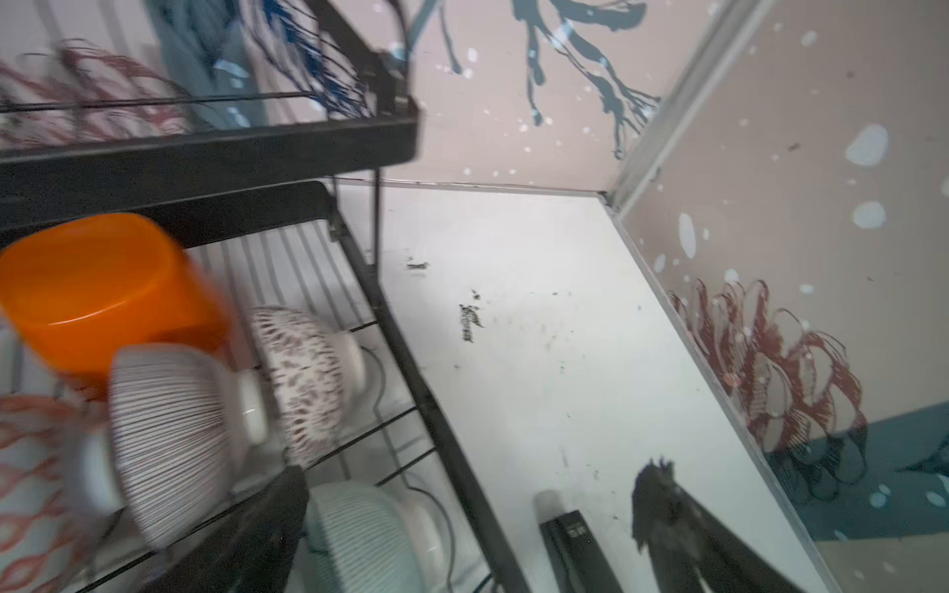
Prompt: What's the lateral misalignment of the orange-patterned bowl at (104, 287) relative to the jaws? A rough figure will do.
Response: Left by 23 cm

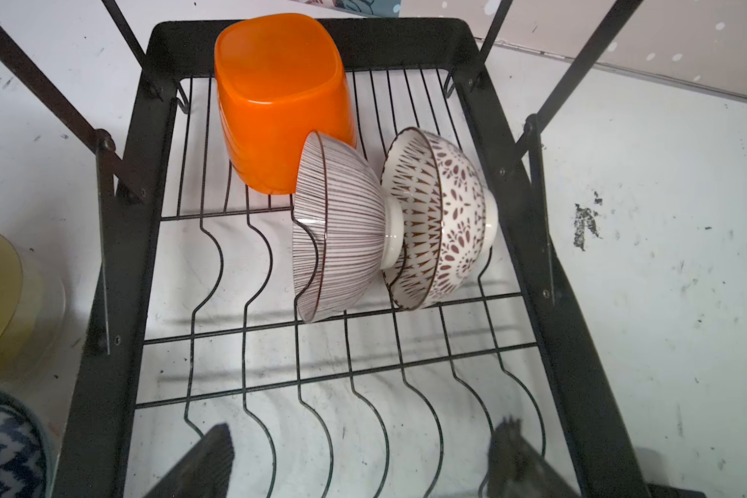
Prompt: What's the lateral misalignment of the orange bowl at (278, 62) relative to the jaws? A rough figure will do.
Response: Left by 5 cm

